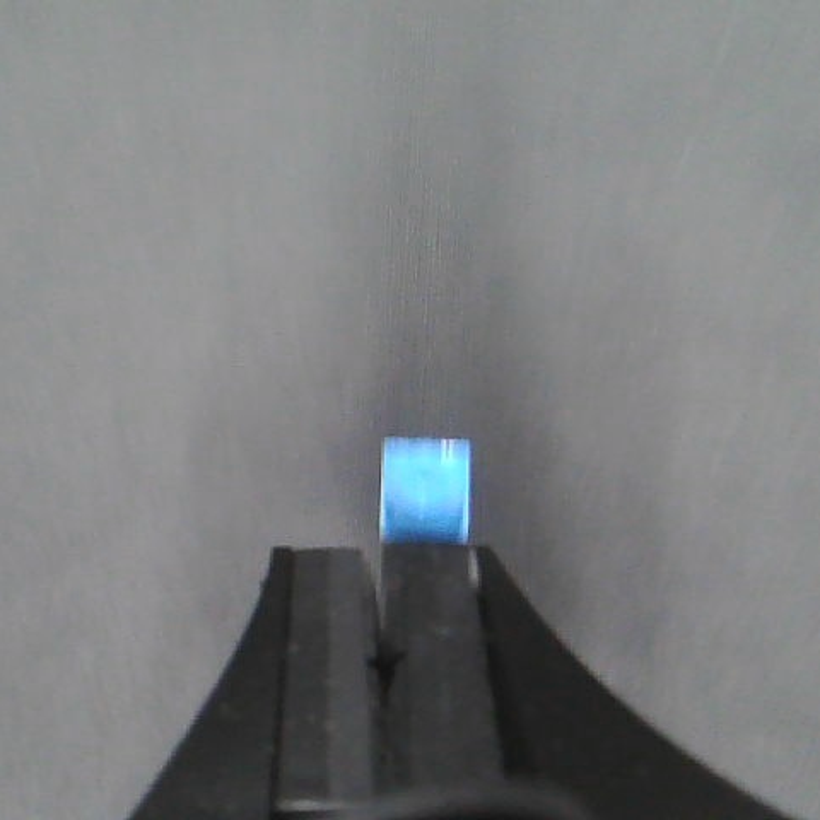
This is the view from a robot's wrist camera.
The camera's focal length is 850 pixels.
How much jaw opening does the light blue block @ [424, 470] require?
Somewhere near 1.2 cm.
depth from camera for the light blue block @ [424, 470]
I'd say 11.6 cm.
